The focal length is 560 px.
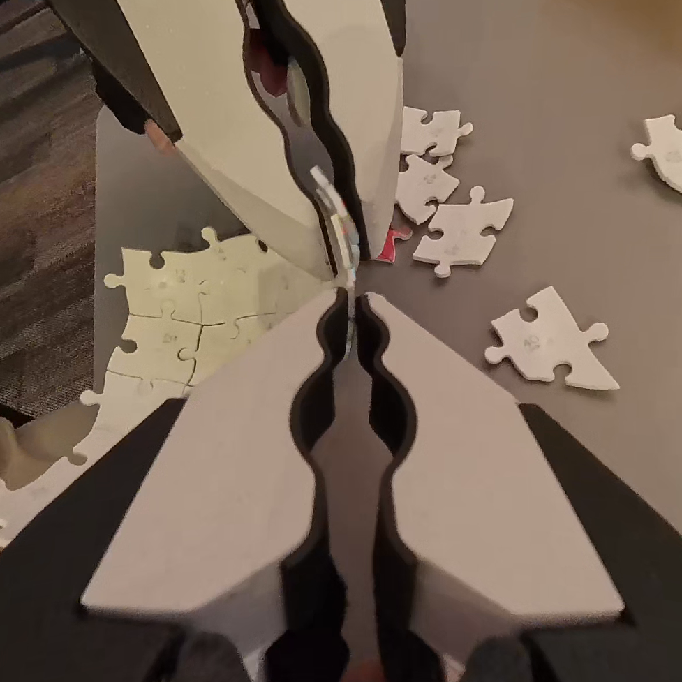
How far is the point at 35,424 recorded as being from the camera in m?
0.307

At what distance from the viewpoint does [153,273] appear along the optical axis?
22.3 centimetres

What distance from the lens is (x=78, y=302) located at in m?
1.426

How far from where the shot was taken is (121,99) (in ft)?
0.552

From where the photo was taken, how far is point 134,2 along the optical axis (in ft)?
0.445

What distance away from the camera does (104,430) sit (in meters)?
0.204

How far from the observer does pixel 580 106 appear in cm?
21.7
